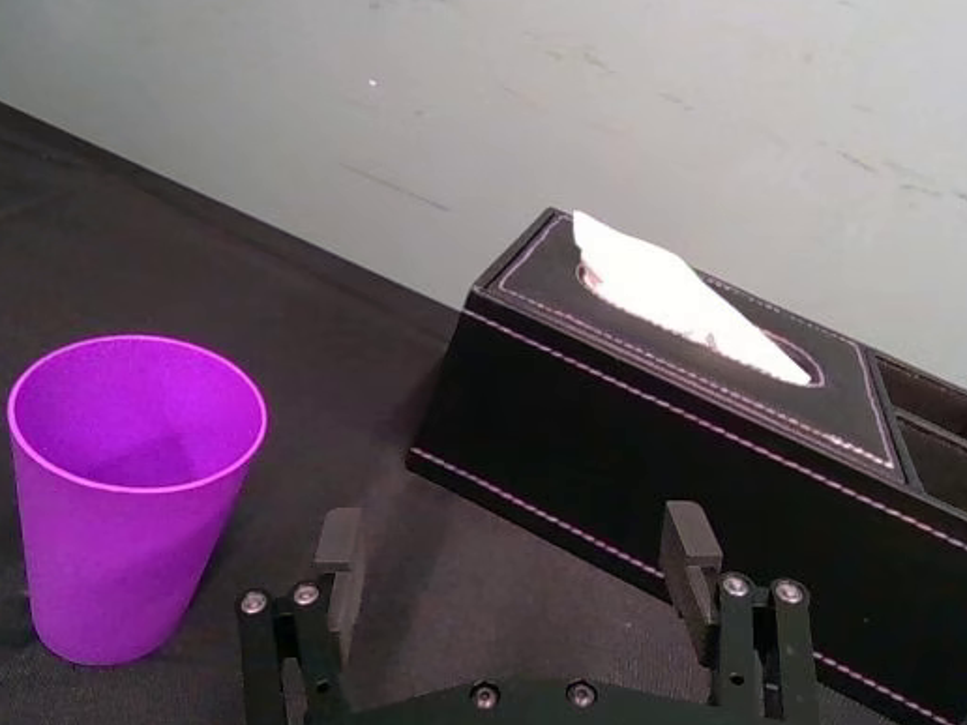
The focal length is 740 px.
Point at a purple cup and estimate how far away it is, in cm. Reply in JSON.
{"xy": [132, 491], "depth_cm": 17.0}
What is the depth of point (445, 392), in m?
0.305
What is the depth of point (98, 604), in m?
0.194
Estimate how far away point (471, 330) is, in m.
0.289
